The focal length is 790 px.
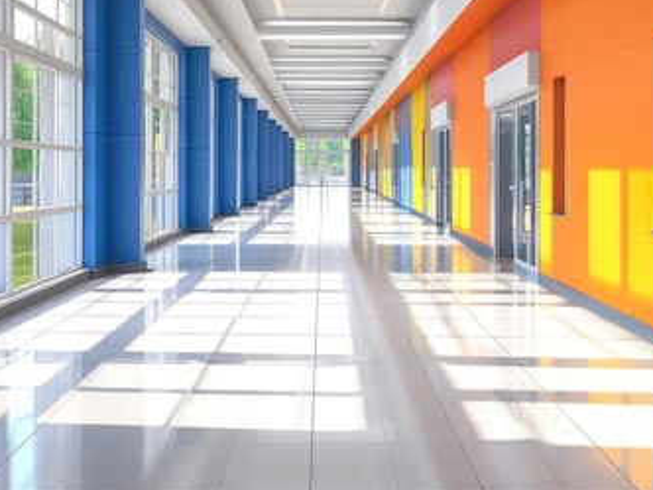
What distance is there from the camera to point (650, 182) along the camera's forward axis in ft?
25.3

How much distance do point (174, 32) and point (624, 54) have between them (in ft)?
37.1

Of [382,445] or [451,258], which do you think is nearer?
[382,445]

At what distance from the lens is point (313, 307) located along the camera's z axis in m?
9.39

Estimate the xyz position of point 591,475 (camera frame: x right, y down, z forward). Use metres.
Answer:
(1.42, 1.23, 4.37)

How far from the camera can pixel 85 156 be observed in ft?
38.0

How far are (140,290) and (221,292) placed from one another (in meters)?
1.10

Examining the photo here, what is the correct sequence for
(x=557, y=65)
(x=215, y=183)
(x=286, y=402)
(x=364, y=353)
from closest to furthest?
(x=286, y=402) < (x=364, y=353) < (x=557, y=65) < (x=215, y=183)

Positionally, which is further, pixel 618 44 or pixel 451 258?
pixel 451 258

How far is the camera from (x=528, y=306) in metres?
9.64

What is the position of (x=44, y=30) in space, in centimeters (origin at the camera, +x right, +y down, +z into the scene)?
(-367, -279, 1008)

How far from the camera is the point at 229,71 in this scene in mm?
23732

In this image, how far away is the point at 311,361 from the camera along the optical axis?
683cm

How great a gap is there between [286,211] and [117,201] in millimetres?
18081

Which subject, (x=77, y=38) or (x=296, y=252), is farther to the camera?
(x=296, y=252)

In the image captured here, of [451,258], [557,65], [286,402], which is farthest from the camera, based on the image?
[451,258]

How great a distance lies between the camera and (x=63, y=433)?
4976 mm

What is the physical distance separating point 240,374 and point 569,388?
2.53 metres

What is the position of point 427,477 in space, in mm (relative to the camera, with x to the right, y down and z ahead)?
(538, 1228, 4326)

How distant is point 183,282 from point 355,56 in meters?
14.7

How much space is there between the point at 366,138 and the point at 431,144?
1358 inches

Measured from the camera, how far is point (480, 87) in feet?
50.9

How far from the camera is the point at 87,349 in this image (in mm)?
7236
